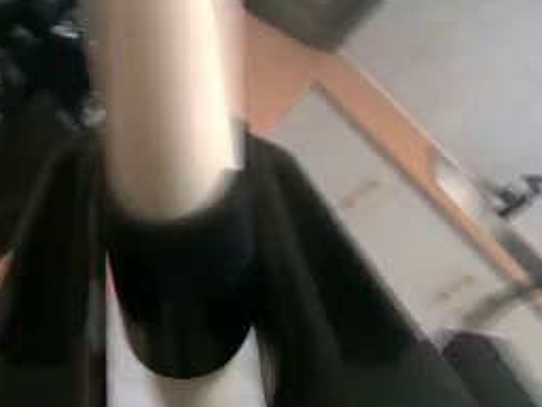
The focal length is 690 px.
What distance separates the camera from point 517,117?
177.8 centimetres

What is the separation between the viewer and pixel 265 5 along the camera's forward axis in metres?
1.631

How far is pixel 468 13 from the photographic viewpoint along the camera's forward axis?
1740 millimetres

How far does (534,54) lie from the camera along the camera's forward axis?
5.669 ft

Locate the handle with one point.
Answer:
(155, 13)

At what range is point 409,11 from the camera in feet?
5.808

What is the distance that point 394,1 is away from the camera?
1772 millimetres
